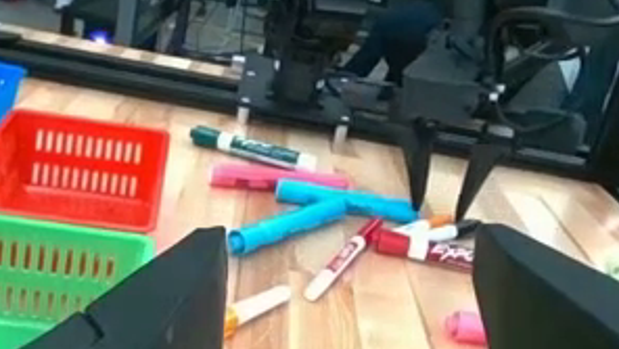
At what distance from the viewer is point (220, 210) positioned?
532mm

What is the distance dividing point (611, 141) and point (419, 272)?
14.64 inches

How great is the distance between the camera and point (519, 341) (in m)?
0.092

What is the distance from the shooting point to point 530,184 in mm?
726

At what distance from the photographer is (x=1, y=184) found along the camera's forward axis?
1.472ft

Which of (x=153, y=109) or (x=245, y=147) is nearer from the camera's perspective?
(x=245, y=147)

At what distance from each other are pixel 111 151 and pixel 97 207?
0.140 feet

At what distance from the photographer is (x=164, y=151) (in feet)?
1.568

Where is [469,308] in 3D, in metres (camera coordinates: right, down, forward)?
(0.110, 0.092, 0.474)

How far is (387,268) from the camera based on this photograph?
0.503 meters

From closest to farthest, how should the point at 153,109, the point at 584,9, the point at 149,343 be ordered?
the point at 149,343, the point at 584,9, the point at 153,109

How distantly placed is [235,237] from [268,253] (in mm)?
30

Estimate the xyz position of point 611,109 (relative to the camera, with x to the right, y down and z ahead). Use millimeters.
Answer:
(332, -72, 749)

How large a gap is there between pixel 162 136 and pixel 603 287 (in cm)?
43.6

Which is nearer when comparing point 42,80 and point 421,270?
point 421,270

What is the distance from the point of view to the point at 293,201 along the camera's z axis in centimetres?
55.8

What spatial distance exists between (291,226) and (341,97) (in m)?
0.280

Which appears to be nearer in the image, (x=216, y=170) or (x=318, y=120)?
(x=216, y=170)

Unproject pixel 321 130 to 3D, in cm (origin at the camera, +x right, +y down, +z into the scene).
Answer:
(1.2, -4.8, 73.5)

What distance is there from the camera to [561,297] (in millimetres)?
81

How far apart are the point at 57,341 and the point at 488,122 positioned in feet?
1.546

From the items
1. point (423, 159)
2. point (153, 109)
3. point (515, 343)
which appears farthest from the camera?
point (153, 109)

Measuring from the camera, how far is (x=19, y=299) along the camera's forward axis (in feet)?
1.162
